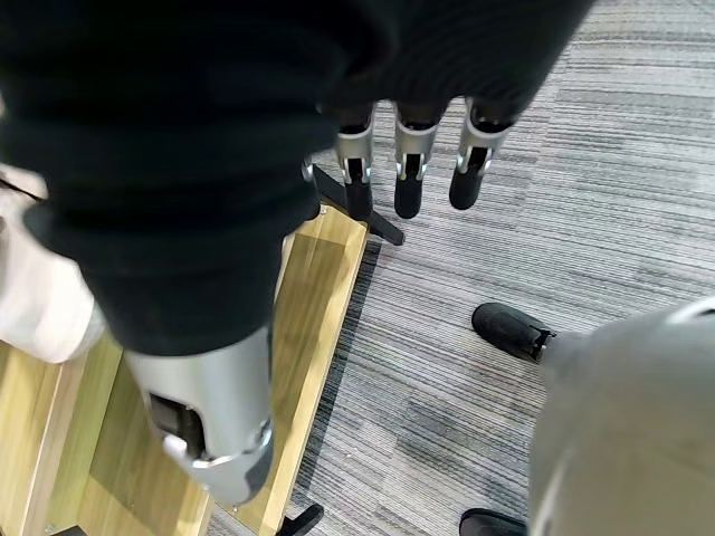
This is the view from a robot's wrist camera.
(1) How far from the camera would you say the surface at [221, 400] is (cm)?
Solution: 6.1
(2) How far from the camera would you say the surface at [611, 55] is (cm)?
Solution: 53.5
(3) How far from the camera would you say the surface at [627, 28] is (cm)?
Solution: 52.7
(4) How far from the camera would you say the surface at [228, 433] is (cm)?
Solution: 6.6
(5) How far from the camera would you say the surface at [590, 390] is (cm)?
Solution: 19.7
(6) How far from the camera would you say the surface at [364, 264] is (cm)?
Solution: 67.6
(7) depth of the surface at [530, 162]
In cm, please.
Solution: 57.2
